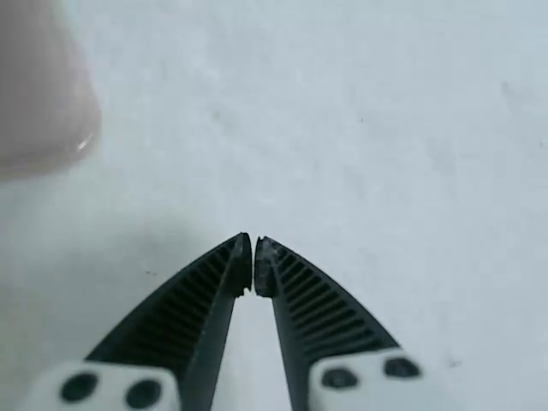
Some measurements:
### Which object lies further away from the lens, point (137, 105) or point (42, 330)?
Point (137, 105).

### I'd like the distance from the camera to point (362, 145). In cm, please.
About 18.6 cm.

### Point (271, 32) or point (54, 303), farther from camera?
Point (271, 32).

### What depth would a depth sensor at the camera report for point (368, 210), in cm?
About 18.2 cm.

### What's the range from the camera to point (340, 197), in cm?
About 17.9 cm.

